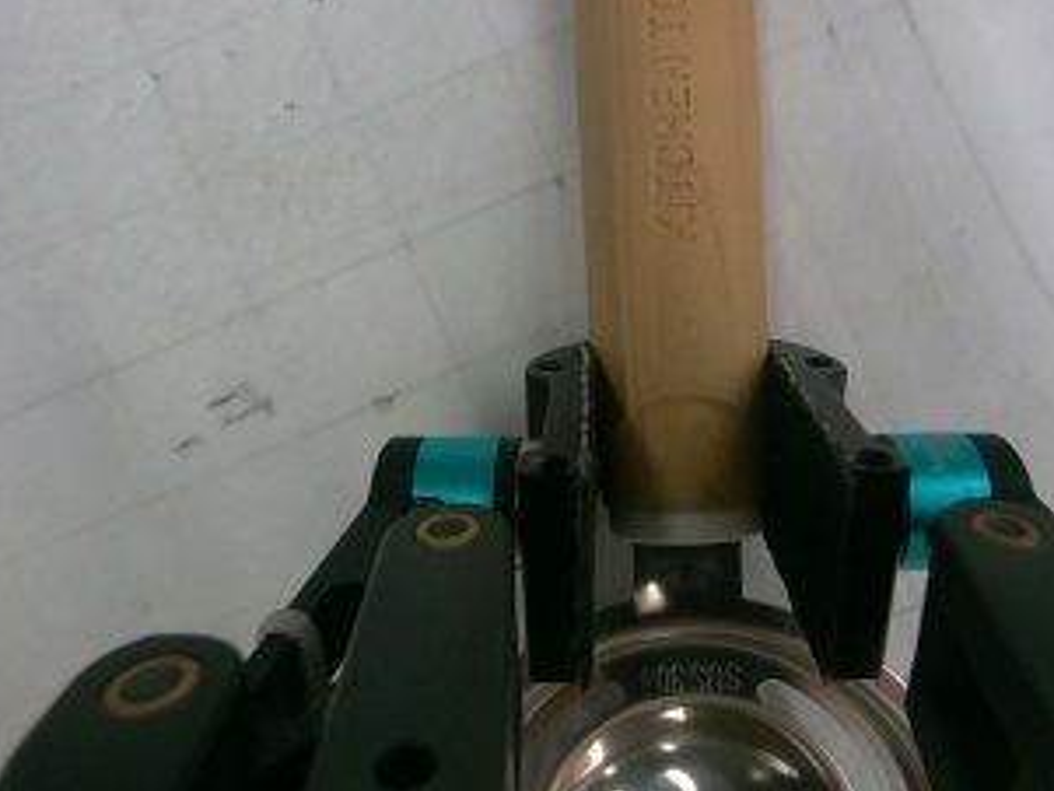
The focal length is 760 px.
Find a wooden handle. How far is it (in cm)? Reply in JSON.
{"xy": [667, 43], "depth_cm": 8.3}
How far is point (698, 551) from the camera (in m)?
0.08
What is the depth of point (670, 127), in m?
0.08
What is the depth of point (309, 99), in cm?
10.8
